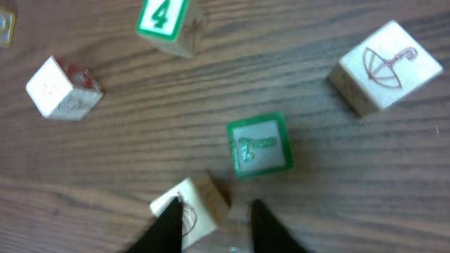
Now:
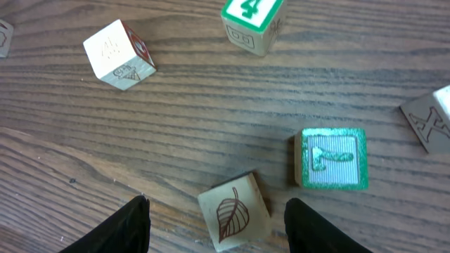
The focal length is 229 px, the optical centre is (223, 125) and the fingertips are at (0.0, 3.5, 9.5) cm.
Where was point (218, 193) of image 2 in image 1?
[166, 198]
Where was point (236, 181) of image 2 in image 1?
[180, 184]
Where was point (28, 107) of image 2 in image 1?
[2, 156]
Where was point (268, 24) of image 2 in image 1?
[179, 30]
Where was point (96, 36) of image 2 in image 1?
[34, 78]
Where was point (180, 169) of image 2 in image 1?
[144, 182]
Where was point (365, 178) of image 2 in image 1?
[291, 157]
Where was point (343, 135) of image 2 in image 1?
[265, 121]
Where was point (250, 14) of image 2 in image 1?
[161, 24]
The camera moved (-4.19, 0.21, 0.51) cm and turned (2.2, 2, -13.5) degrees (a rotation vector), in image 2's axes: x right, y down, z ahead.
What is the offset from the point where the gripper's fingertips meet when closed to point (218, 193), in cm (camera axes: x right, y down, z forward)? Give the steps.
In image 1: (166, 198)
Lens distortion: small
Corrected for the turn = (166, 198) rotated by (-2.2, -2, 13.5) degrees = (140, 192)
Shift in x = 140 − 218 = -78 px
Pixels from centre = 140 − 223 = -83 px
Depth = (focal length × move right − pixels from centre × move ahead) ÷ shift = (229 × (-4.19) − (-83) × 0.51) ÷ (-78) = (-959.51 − (-42.33)) ÷ (-78) = -917.18 ÷ (-78) = 11.8 cm
Right of the camera = (x − centre x) × depth ÷ focal length = (218 − 223) × 11.8 ÷ 229 = -0.3 cm
Down from the camera = (y − centre y) × depth ÷ focal length = (193 − 125) × 11.8 ÷ 229 = 3.5 cm
From the fingertips = (right, down, depth) − fingertips = (-0.3, 3.5, 11.8) − (0.0, 3.5, 9.5) = (-0.3, 0.0, 2.3) cm
Between the fingers? no
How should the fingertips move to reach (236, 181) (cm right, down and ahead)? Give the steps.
In image 1: (180, 184)
Lens distortion: small
Corrected for the turn = (180, 184) rotated by (-2.2, -2, 13.5) degrees = (157, 181)
Shift in x = 157 − 236 = -79 px
Pixels from centre = 157 − 223 = -66 px
Depth = (focal length × move right − pixels from centre × move ahead) ÷ shift = (229 × (-4.19) − (-66) × 0.51) ÷ (-79) = (-959.51 − (-33.66)) ÷ (-79) = -925.85 ÷ (-79) = 11.7 cm
Right of the camera = (x − centre x) × depth ÷ focal length = (236 − 223) × 11.7 ÷ 229 = 0.7 cm
Down from the camera = (y − centre y) × depth ÷ focal length = (181 − 125) × 11.7 ÷ 229 = 2.9 cm
From the fingertips = (right, down, depth) − fingertips = (0.7, 2.9, 11.7) − (0.0, 3.5, 9.5) = (0.7, -0.6, 2.2) cm
Between the fingers? no
